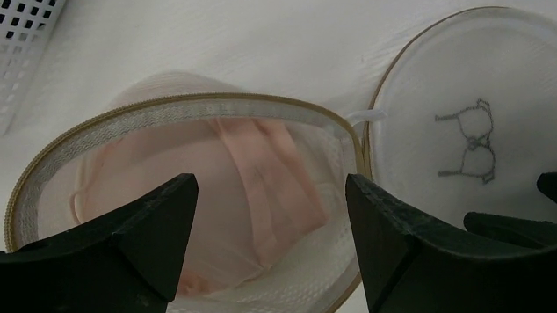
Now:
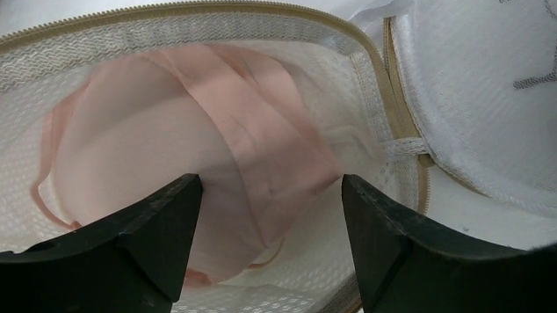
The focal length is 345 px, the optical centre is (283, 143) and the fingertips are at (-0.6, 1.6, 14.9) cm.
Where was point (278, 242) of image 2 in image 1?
[270, 264]
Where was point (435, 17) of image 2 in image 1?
[396, 124]
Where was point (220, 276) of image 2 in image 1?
[221, 284]
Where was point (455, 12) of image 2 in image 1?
[408, 123]
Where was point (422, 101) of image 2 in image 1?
[382, 176]
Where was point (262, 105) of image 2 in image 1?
[274, 158]
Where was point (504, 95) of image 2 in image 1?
[431, 179]
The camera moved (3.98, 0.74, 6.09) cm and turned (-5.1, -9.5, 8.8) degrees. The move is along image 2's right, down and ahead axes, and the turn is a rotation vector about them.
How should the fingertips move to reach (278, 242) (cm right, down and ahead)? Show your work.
Same point in image 1: (270, 264)
Lens distortion: small
Corrected for the turn = (270, 264) rotated by (5.1, 9.5, -8.8) degrees = (343, 228)
Shift in x = 343 - 278 = 65 px
Pixels from centre = 343 - 283 = 60 px
Depth = (focal length * move right - pixels from centre * move ahead) / shift = (345 * 3.98 - 60 * 6.09) / 65 = (1373.1 - 365.4) / 65 = 1007.7 / 65 = 15.5 cm
Right of the camera = (x - centre x) * depth / focal length = (278 - 283) * 15.5 / 345 = -0.2 cm
Down from the camera = (y - centre y) * depth / focal length = (242 - 143) * 15.5 / 345 = 4.4 cm
From the fingertips = (right, down, depth) - fingertips = (-0.2, 4.4, 15.5) - (-0.6, 1.6, 14.9) = (0.4, 2.8, 0.6) cm
Between the fingers? no
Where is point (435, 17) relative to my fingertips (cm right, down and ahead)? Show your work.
Same point in image 1: (396, 124)
Lens distortion: small
Corrected for the turn = (396, 124) rotated by (5.1, 9.5, -8.8) degrees = (458, 67)
Shift in y = 67 - 17 = 50 px
Pixels from centre = 67 - 143 = -76 px
Depth = (focal length * move down - pixels from centre * move ahead) / shift = (345 * 0.74 - (-76) * 6.09) / 50 = (255.3 - (-462.84)) / 50 = 718.14 / 50 = 14.4 cm
Right of the camera = (x - centre x) * depth / focal length = (435 - 283) * 14.4 / 345 = 6.3 cm
Down from the camera = (y - centre y) * depth / focal length = (17 - 143) * 14.4 / 345 = -5.3 cm
From the fingertips = (right, down, depth) - fingertips = (6.3, -5.3, 14.4) - (-0.6, 1.6, 14.9) = (6.9, -6.9, -0.5) cm
Between the fingers? no
